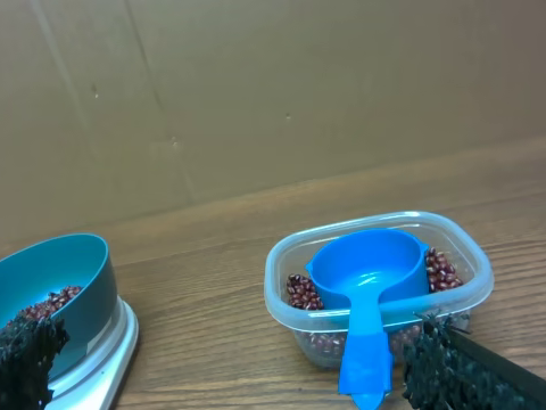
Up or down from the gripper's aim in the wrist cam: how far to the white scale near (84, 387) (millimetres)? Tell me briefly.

Looks like 198 millimetres down.

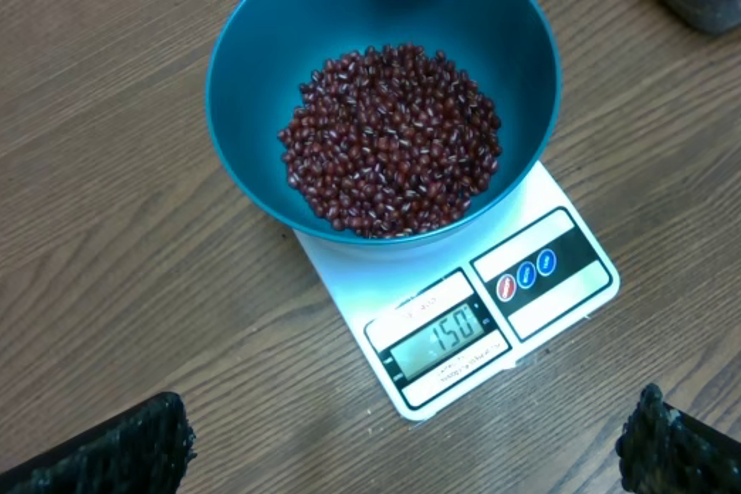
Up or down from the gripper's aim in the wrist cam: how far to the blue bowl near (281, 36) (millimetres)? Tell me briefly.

Looks like 70 millimetres up.

